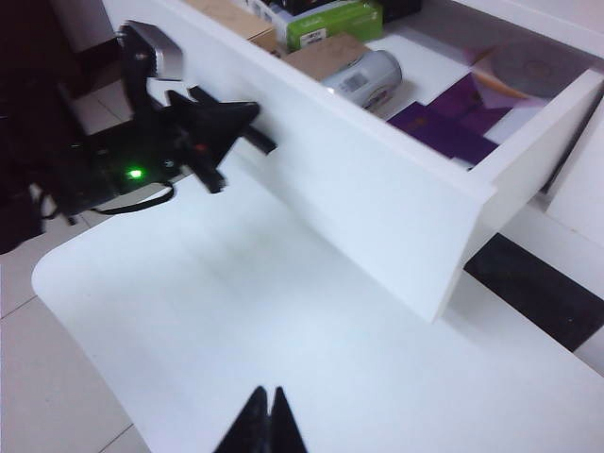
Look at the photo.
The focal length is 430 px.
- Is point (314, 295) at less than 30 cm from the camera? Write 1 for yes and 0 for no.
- 0
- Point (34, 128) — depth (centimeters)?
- 30.5 cm
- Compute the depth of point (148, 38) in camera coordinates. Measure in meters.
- 0.314 m
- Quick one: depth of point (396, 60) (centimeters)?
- 56.1 cm
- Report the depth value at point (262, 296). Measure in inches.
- 23.0 in
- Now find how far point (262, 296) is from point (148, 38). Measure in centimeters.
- 36.1 cm
